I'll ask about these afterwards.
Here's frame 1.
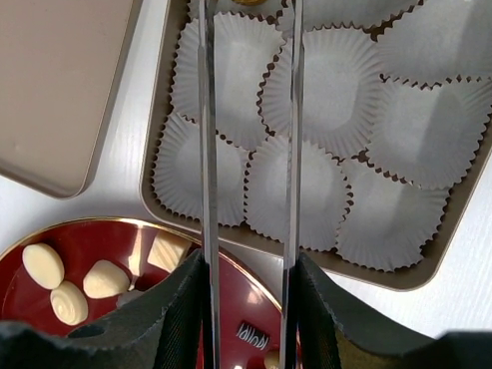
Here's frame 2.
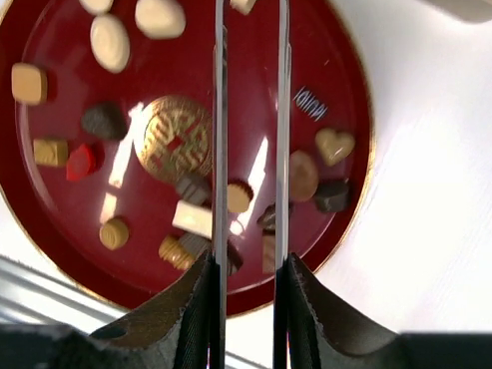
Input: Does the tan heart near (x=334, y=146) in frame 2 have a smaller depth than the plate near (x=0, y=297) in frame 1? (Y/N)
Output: Y
